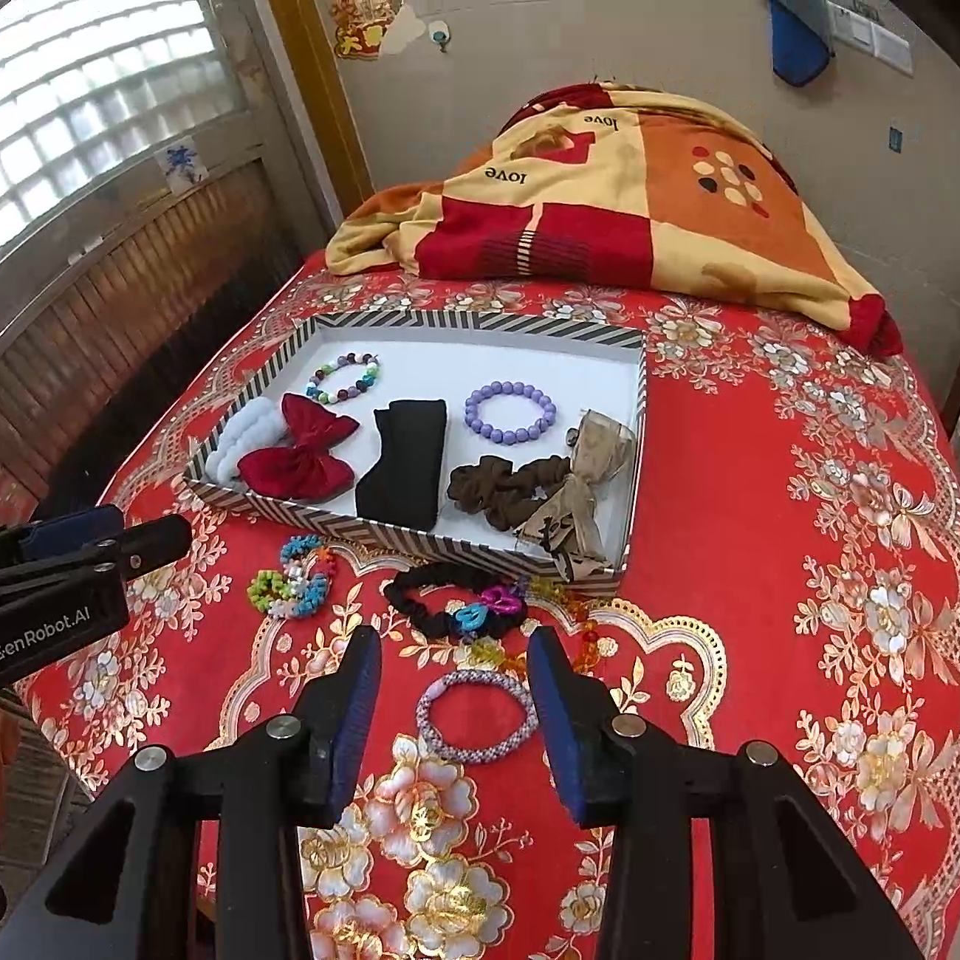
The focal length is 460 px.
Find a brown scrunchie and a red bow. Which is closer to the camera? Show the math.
Brown scrunchie: pixel (489, 488), depth ≈ 27.6 cm
Red bow: pixel (300, 471), depth ≈ 31.8 cm
Depths: 27.6 < 31.8
Closer: brown scrunchie
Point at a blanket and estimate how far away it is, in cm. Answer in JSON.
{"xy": [608, 184], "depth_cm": 41.5}
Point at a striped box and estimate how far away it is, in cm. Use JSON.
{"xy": [374, 535], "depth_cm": 27.7}
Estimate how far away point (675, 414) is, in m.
0.318
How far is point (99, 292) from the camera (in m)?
0.404
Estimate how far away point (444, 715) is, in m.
0.232
